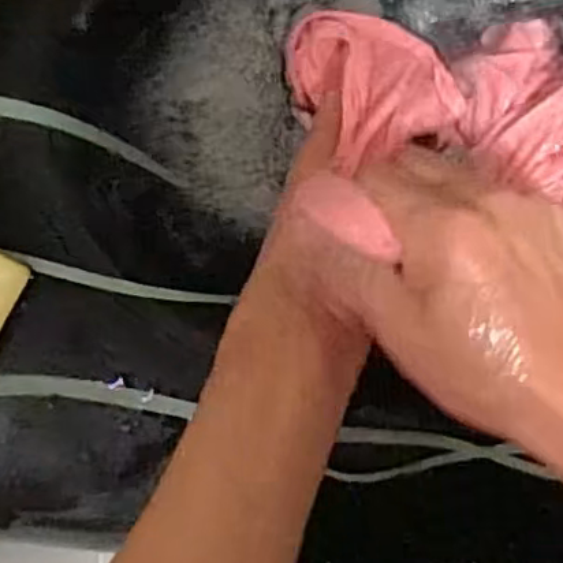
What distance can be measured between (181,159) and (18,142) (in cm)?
9.6

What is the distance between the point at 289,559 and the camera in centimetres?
36.1

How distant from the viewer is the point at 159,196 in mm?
503

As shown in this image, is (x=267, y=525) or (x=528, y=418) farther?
(x=267, y=525)

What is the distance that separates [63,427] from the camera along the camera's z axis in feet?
1.574

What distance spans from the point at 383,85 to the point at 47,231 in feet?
0.719

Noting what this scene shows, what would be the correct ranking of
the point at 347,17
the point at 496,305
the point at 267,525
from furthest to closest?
the point at 347,17 → the point at 267,525 → the point at 496,305

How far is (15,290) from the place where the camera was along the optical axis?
0.467 metres

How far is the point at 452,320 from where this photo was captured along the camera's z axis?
1.036 feet

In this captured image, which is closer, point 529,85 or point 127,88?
point 529,85

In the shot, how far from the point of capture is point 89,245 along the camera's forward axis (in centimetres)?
49.8

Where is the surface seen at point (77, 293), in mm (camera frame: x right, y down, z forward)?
(-114, 5, 476)

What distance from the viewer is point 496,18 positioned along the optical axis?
1.538ft

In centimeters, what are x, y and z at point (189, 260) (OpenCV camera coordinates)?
(-5.5, -1.4, 50.3)

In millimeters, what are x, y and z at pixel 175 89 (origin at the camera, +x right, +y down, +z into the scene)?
(-64, -116, 500)

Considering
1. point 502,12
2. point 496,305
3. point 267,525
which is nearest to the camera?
point 496,305

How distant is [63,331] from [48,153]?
0.104 metres

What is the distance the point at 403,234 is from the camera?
1.056 feet

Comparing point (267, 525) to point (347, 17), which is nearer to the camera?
point (267, 525)

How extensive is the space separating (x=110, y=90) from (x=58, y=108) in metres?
0.033

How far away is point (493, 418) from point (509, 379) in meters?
0.015

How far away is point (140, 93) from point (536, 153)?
0.765 ft

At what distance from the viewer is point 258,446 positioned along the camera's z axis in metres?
0.363
